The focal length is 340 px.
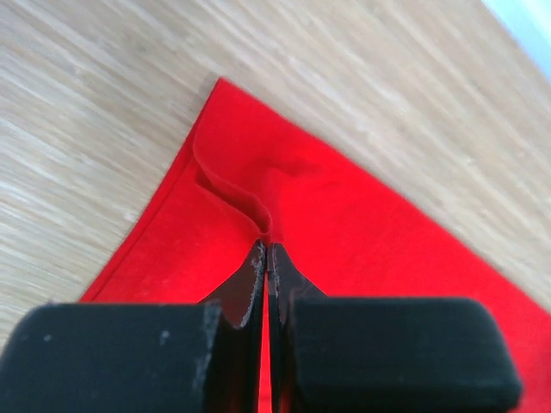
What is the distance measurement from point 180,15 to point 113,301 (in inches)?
7.25

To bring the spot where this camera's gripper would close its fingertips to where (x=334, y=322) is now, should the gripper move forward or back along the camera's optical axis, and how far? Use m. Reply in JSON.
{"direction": "back", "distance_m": 0.116}

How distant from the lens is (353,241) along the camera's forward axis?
267mm

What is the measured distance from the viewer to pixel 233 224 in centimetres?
22.7

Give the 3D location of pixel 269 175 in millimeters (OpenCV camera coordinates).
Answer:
(-4, -22, 231)

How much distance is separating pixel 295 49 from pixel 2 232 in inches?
8.43

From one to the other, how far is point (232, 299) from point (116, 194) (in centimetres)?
15.7

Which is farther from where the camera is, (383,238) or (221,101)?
(383,238)

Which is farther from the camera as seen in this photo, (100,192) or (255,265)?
(100,192)

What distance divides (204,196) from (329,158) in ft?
0.303

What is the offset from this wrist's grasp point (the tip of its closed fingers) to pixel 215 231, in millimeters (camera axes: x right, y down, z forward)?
(-37, -3, 77)

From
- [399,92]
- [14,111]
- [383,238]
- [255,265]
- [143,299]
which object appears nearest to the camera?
[255,265]

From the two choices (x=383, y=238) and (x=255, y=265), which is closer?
(x=255, y=265)

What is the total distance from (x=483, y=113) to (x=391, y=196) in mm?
111

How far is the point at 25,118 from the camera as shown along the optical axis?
0.189m

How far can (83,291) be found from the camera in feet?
0.703

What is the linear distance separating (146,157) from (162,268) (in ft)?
0.243

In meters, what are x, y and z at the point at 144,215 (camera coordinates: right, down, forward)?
(-0.085, 0.005, 0.217)

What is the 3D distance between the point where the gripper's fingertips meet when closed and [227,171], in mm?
90

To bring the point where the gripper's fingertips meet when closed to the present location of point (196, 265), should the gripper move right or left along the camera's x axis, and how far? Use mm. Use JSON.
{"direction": "left", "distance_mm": 51}

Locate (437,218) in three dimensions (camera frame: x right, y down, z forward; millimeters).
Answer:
(138, 8, 288)

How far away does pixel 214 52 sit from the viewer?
0.212m

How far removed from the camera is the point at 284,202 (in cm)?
23.8

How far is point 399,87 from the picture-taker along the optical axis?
0.836ft

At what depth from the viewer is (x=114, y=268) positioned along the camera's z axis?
0.218m

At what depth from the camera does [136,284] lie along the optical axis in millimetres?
222

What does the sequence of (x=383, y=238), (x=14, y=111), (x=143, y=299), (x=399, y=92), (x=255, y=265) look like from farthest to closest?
(x=383, y=238)
(x=399, y=92)
(x=143, y=299)
(x=14, y=111)
(x=255, y=265)
